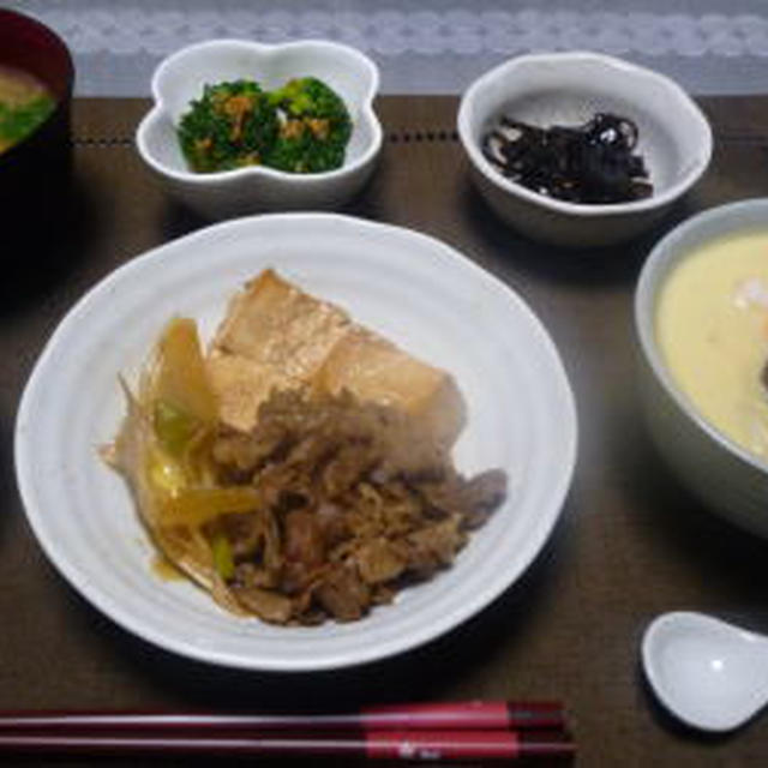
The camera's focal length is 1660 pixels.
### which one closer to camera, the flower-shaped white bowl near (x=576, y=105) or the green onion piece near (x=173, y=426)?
the green onion piece

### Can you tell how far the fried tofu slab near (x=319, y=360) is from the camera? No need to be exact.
0.65 metres

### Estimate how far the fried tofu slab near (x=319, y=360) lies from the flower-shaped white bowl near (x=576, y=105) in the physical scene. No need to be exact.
0.18 metres

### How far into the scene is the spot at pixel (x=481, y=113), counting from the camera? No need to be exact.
0.72 metres

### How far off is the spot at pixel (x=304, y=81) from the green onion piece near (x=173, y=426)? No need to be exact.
0.20 metres

